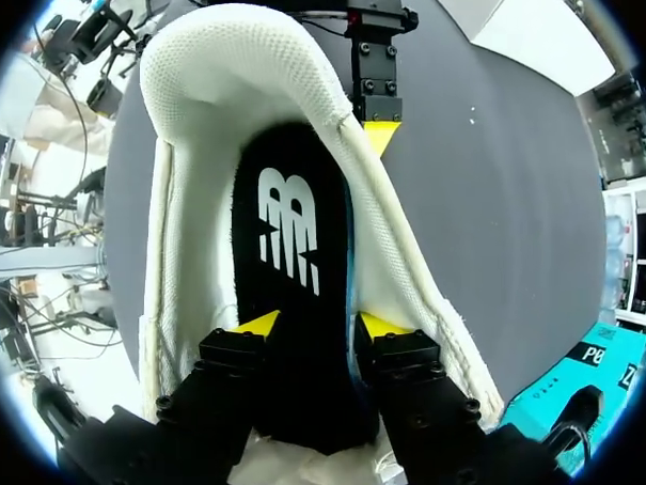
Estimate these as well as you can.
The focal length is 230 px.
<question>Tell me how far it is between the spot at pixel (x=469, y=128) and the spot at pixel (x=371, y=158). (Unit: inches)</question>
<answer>5.7 inches</answer>
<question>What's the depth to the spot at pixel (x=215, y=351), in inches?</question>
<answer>2.7 inches</answer>
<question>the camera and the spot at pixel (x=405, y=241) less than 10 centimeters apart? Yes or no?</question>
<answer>yes</answer>
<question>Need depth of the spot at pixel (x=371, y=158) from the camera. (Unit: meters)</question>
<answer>0.062 meters</answer>
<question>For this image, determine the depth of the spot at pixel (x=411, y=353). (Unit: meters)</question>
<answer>0.067 meters</answer>
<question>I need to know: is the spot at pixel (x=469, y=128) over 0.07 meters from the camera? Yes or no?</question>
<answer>yes</answer>
